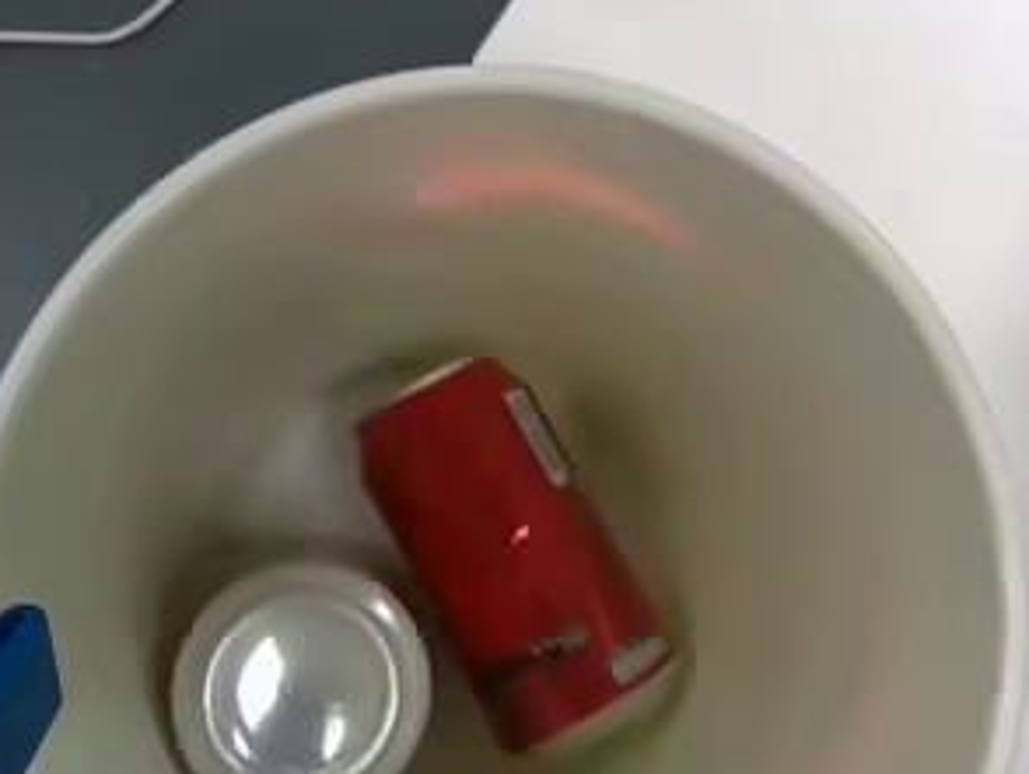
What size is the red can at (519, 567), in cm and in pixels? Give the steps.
True span: about 11.8 cm
Edge pixels: (423, 383), (601, 724)
Apparent span = sqrt((601 - 423)^2 + (724 - 383)^2) = 385 px
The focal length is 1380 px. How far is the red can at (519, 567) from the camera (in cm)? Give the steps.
Depth = focal length * true span / apparent span = 1380 * 11.8 / 385 = 42.3 cm
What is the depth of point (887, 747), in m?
0.30
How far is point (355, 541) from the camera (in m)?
0.45
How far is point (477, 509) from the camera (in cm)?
42.0
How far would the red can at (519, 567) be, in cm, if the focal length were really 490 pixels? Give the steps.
Depth = focal length * true span / apparent span = 490 * 11.8 / 385 = 15.0 cm
